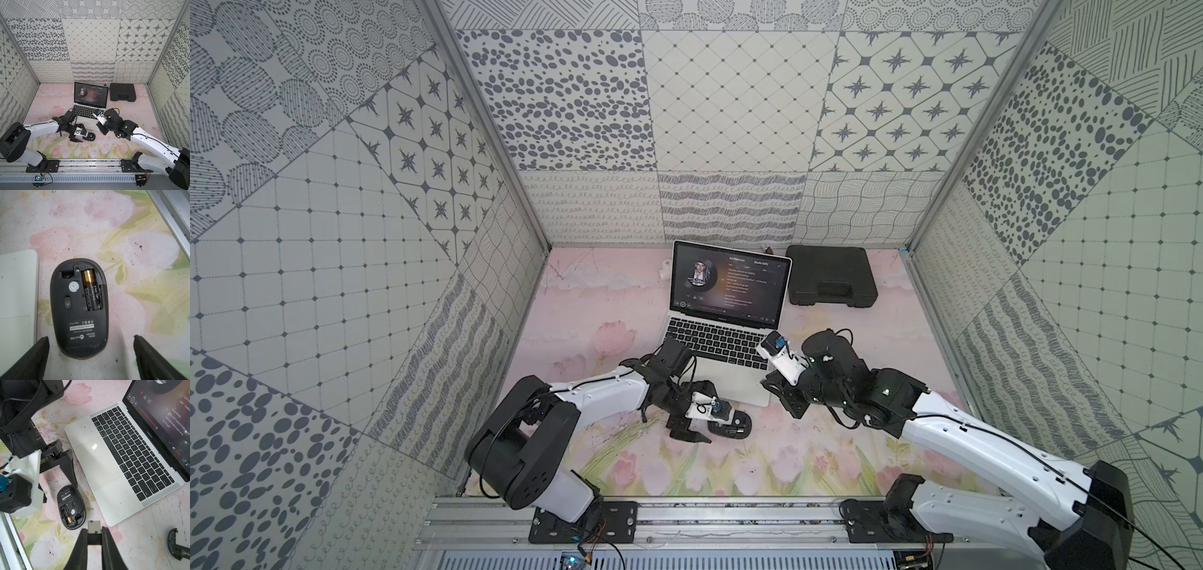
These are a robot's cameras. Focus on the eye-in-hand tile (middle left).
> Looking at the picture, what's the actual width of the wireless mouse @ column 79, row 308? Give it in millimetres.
The wireless mouse @ column 79, row 308: about 57 mm.
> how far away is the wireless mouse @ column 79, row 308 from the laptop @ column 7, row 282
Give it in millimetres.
Close to 111 mm.
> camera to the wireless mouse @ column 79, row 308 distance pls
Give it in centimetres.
It's 10 cm away.
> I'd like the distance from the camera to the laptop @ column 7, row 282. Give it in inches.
It's about 6 in away.
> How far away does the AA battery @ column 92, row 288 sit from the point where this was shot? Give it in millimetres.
The depth is 110 mm.
